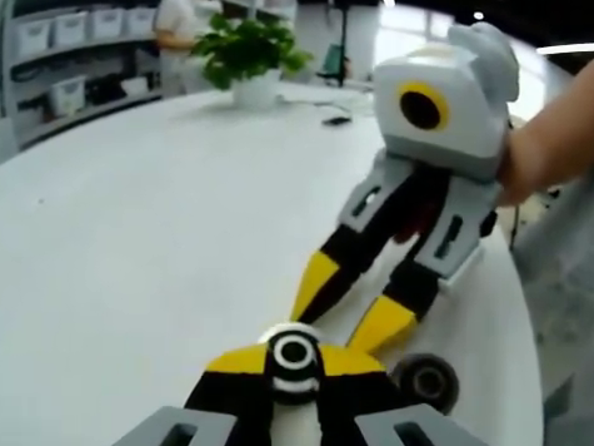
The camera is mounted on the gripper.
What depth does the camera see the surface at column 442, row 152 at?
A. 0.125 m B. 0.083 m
A
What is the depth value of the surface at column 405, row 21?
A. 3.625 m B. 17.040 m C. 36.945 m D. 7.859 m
A
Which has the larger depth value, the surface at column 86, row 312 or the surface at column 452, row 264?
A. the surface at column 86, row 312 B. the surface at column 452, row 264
A
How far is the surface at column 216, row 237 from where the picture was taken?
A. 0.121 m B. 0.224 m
B
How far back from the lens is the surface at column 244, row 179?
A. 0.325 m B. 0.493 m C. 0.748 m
A
